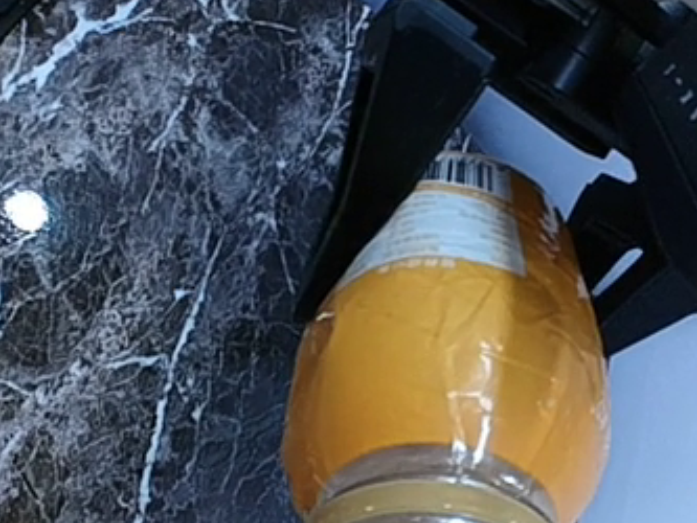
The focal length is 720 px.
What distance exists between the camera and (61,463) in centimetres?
34.8

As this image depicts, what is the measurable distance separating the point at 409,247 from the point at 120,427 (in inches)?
11.93

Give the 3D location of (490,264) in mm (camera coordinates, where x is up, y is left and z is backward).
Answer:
(-1, -23, -117)

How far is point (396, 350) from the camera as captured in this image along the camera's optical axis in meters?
0.108

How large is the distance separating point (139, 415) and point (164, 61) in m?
0.214

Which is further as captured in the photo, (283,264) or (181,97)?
(283,264)

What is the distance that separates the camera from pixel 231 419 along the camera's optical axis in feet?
1.411

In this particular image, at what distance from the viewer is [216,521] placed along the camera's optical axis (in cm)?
41.1

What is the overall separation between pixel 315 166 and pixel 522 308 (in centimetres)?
41.0

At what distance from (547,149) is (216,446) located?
46.3 cm

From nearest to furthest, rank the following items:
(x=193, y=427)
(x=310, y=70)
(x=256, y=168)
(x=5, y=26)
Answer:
(x=5, y=26) → (x=193, y=427) → (x=256, y=168) → (x=310, y=70)

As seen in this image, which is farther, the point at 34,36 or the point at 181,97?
the point at 181,97

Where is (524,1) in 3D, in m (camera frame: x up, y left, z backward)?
(0.051, -0.033, -0.130)

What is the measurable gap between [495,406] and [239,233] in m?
0.368

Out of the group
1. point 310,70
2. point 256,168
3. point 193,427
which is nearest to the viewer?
point 193,427

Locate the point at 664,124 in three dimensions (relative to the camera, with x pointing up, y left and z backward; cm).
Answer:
(1.7, -3.9, -8.1)

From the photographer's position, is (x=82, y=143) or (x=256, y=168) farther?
(x=256, y=168)

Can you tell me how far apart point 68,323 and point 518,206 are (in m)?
0.295

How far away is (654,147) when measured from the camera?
8.2cm

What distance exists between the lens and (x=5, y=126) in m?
0.348

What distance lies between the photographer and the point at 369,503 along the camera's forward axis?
9.0cm

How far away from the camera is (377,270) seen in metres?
0.121

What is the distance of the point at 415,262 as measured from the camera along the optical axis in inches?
4.66
